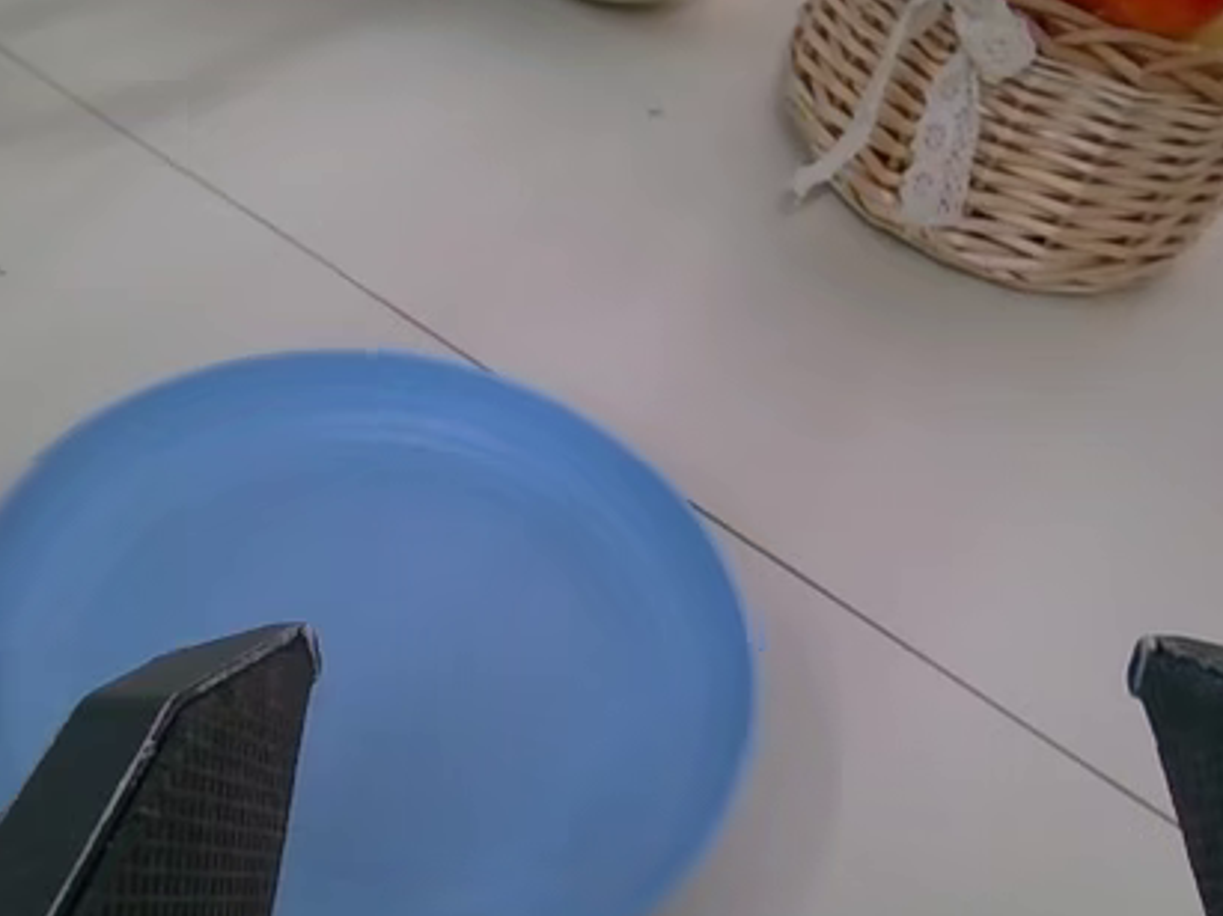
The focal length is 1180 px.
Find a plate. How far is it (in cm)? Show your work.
Location: (531, 706)
Edges: (39, 458), (679, 875)
Apparent span = √((679 − 39)² + (875 − 458)²) = 764 px
Actual span ≈ 18.6 cm
Depth = focal length × actual span / apparent span = 1180 × 18.6 / 764 = 28.7 cm
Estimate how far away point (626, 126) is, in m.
0.504
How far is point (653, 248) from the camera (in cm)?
45.0
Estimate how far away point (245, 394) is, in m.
0.329
